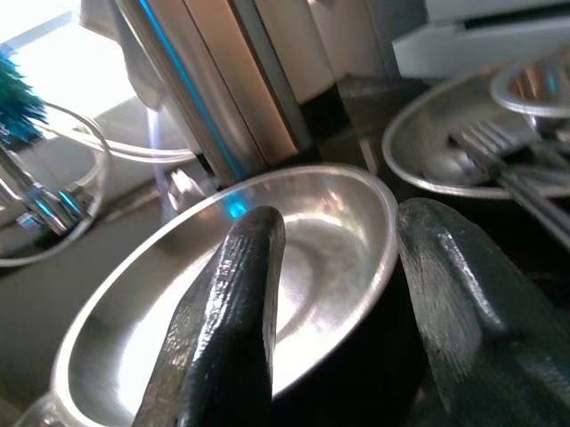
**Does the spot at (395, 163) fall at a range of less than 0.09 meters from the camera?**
No.

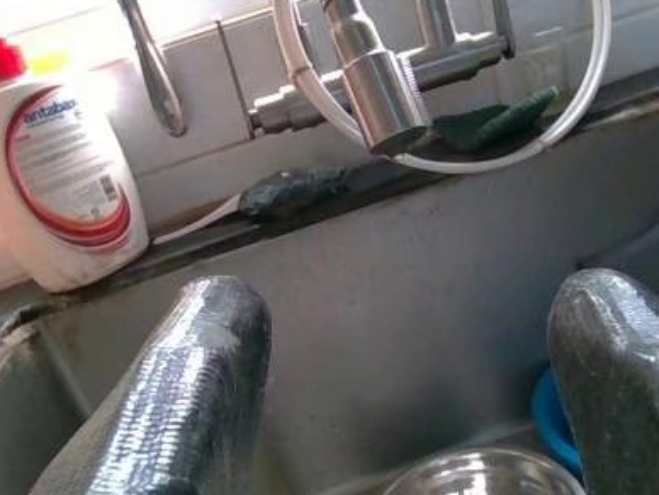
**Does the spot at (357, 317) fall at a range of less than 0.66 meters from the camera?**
Yes.

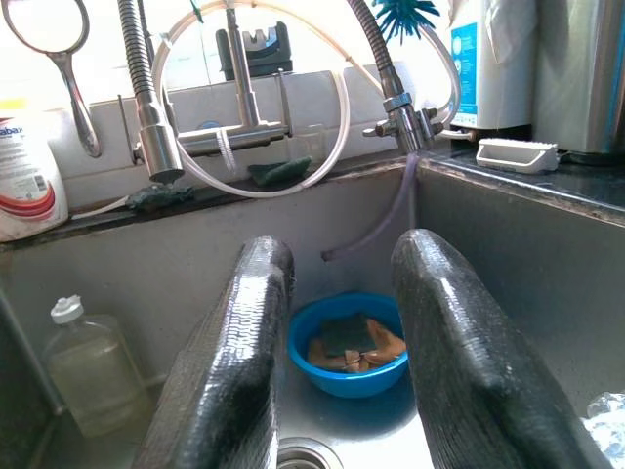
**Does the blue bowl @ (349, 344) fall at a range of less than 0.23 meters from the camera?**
No.

